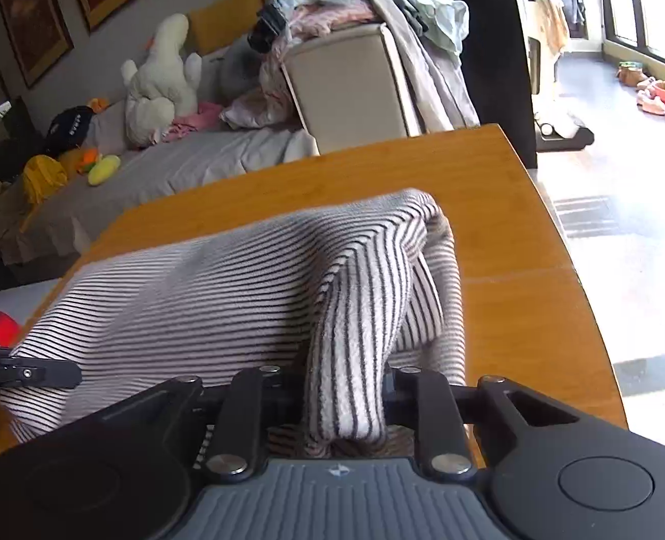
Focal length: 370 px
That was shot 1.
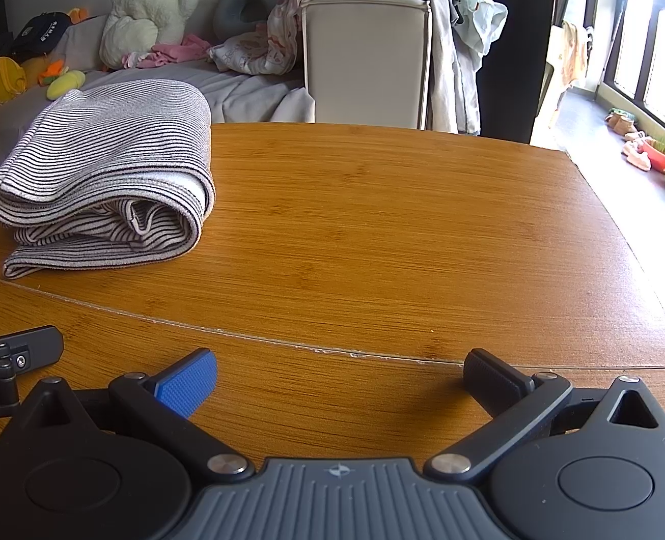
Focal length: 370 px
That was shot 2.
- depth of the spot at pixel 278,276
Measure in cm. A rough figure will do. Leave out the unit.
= 20
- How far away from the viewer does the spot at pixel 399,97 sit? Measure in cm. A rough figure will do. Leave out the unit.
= 67
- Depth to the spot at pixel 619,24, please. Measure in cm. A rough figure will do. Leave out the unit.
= 222
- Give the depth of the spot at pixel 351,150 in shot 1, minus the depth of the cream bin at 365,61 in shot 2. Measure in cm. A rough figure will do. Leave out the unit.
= -18
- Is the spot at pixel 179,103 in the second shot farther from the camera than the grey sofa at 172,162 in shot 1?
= No
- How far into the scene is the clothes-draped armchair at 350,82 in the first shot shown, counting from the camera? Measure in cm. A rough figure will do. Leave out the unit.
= 74
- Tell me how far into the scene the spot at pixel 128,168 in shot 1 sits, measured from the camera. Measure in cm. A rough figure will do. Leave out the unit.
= 131
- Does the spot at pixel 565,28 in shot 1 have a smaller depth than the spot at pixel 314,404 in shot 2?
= No
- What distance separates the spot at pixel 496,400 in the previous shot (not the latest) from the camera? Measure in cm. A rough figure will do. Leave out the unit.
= 8
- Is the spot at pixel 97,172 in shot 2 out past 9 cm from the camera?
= Yes
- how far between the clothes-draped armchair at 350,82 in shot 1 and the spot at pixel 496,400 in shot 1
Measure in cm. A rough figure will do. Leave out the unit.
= 79
